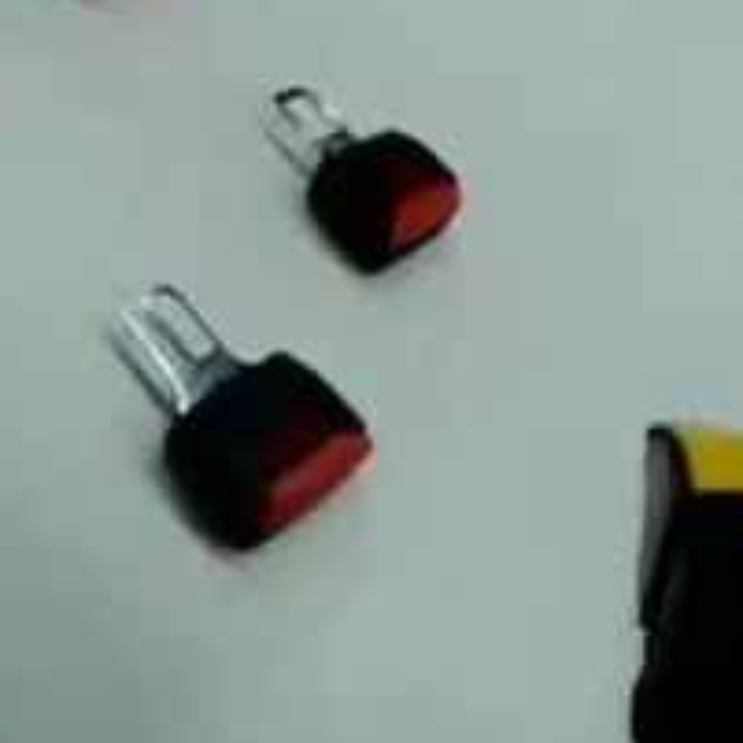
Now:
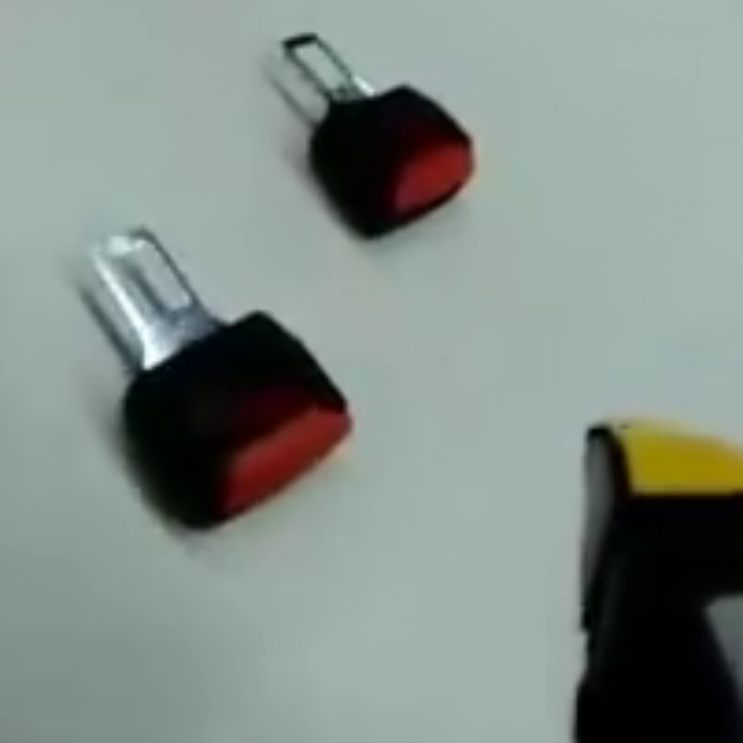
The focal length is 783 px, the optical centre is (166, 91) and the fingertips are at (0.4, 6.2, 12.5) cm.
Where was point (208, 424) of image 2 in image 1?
[248, 458]
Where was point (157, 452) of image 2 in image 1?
[199, 488]
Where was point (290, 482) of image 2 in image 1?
[319, 503]
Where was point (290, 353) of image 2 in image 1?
[311, 386]
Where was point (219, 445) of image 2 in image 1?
[258, 476]
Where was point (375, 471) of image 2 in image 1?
[396, 488]
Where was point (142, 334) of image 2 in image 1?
[175, 382]
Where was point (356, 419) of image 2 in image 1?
[375, 441]
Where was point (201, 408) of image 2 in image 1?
[240, 444]
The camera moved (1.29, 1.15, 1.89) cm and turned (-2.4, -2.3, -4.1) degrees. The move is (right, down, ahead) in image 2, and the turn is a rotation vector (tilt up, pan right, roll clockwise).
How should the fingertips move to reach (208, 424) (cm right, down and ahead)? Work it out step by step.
Match in image 1: (248, 458)
Lens distortion: noticeable, but triangulation still works here
Without the rotation = (248, 458) rotated by (2.4, 2.3, 4.1) degrees = (253, 426)
Shift in x = 253 - 208 = 45 px
Pixels from centre = 253 - 166 = 87 px
Depth = (focal length * move right - pixels from centre * move ahead) / shift = (783 * 1.29 - 87 * 1.89) / 45 = (1010.07 - 164.43) / 45 = 845.64 / 45 = 18.8 cm
Right of the camera: about 1.1 cm
Down from the camera: about 8.5 cm
Offset = (right, down, depth) - fingertips = (1.1, 8.5, 18.8) - (0.4, 6.2, 12.5) = (0.7, 2.3, 6.3) cm
Between the fingers? no
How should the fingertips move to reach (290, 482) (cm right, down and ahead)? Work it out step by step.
Match in image 1: (319, 503)
Lens distortion: too large to triangulate
Depth by eye: about 19.2 cm
Right of the camera: about 3.3 cm
Down from the camera: about 10.6 cm
Offset = (right, down, depth) - fingertips = (3.3, 10.6, 19.2) - (0.4, 6.2, 12.5) = (2.9, 4.4, 6.7) cm
Between the fingers? no
